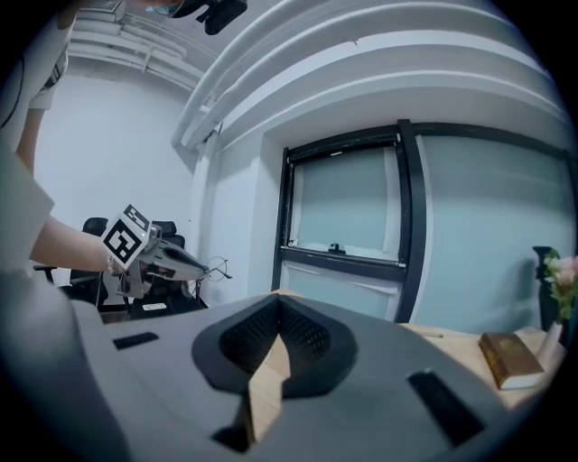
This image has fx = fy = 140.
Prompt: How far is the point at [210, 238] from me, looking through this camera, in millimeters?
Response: About 1279 mm

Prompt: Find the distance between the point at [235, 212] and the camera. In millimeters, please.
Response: About 1011 mm

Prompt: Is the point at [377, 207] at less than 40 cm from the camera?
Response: No

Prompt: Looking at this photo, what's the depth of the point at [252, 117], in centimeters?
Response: About 93.1 cm

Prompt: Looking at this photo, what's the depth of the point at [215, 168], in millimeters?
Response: About 1304 mm

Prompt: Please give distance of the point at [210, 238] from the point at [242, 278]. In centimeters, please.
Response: About 64.5 cm

